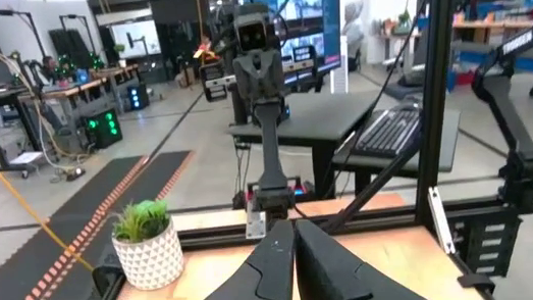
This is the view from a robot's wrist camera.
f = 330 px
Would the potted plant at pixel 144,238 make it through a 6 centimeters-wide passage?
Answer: no
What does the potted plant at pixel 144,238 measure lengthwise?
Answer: 18.7 centimeters
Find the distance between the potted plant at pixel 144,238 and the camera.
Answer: 68.8 centimeters
